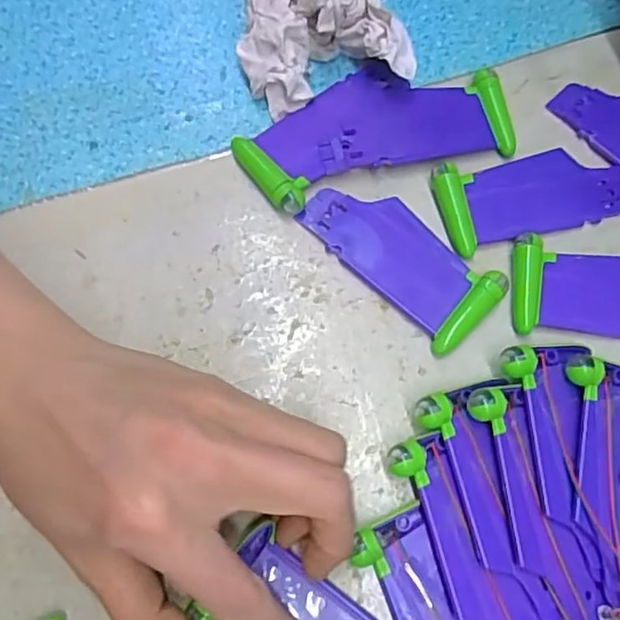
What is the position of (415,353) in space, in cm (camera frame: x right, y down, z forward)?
(4.5, 1.8, 25.4)

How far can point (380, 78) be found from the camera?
28.5 centimetres

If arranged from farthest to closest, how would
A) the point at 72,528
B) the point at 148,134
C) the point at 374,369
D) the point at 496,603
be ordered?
the point at 148,134
the point at 374,369
the point at 496,603
the point at 72,528

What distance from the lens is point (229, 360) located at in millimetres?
253

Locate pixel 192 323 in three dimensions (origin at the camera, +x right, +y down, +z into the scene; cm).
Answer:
(-4.8, 0.6, 25.8)

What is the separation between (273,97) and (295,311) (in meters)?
0.10

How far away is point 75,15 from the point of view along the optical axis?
301mm

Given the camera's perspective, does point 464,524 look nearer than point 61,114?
Yes

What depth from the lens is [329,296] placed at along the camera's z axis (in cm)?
26.2

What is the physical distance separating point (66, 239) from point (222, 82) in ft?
0.34

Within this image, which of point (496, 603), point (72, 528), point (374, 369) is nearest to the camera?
point (72, 528)

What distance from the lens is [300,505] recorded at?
0.19 metres

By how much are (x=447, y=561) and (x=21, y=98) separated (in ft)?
0.89

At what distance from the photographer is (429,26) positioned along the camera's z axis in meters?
0.31

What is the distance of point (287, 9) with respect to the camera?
0.28 m

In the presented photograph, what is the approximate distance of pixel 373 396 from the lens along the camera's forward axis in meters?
0.25

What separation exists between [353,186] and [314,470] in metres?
0.13

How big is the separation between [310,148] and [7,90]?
0.462 ft

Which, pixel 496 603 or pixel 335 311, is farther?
pixel 335 311

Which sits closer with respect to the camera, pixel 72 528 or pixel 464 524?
pixel 72 528

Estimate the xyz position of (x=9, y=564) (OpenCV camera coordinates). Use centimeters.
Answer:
(-10.8, 9.3, 23.0)

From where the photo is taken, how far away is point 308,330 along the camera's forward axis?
10.13 inches

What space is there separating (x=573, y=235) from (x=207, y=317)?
16.6 centimetres
